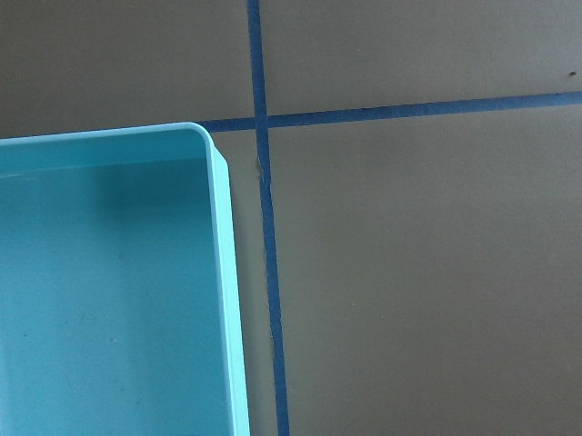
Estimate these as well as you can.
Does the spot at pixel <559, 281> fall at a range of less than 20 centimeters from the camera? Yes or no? No.
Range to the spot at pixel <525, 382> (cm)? It's about 36.0 centimeters away.
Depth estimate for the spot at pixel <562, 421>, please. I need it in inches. That's 14.2 inches.
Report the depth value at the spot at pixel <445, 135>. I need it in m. I'd say 0.350 meters.
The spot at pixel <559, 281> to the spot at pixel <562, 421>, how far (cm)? Close to 12.3 centimeters.
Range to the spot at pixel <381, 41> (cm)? Looks like 34.7 centimeters.
